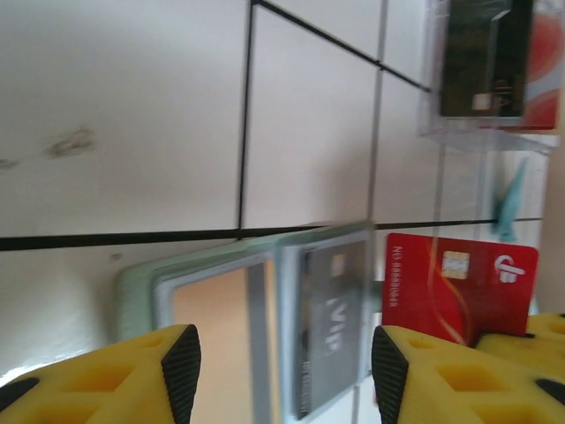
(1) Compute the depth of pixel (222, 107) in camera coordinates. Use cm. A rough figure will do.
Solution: Approximately 14 centimeters
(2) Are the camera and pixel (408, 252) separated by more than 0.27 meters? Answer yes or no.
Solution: No
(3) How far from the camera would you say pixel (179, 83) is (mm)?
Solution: Approximately 128 millimeters
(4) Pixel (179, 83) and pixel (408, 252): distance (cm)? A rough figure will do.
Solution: Approximately 11 centimeters
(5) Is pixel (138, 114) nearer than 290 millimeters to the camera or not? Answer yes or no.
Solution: Yes
